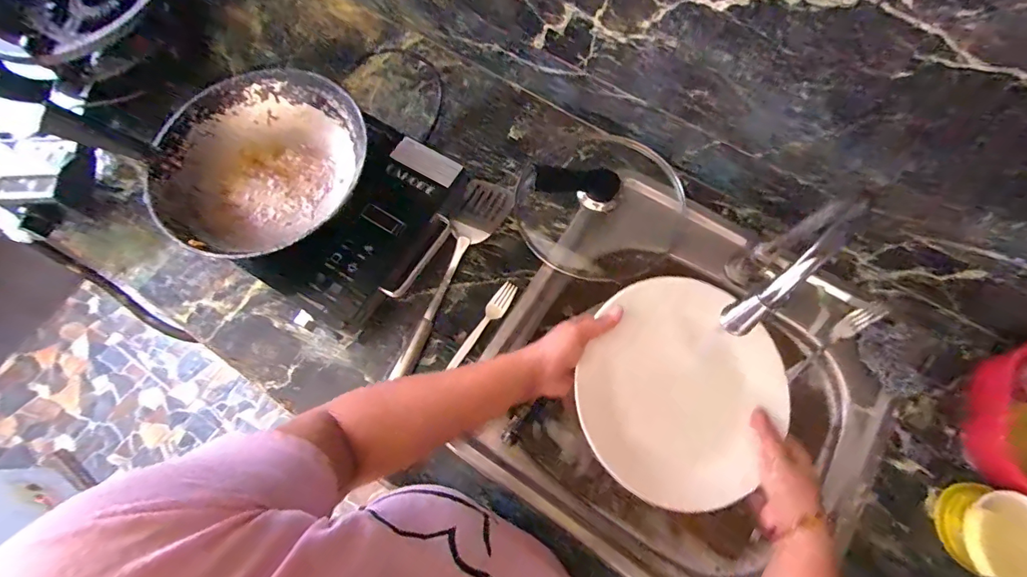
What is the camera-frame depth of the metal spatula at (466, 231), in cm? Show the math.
Edge pixels: (497, 184), (394, 378)
Physical span across the line of sight: about 30.6 cm
Span in the image = sqrt((497 - 394)^2 + (378 - 184)^2) = 220 px
Focal length: about 440 px
Depth = focal length * physical span / span in the image = 440 * 30.6 / 220 = 61.2 cm
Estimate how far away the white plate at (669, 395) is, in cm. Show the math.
Edge pixels: (681, 276), (681, 512)
Physical span across the line of sight: about 27.8 cm
Span in the image = 512 - 276 = 236 px
Depth = focal length * physical span / span in the image = 440 * 27.8 / 236 = 51.8 cm
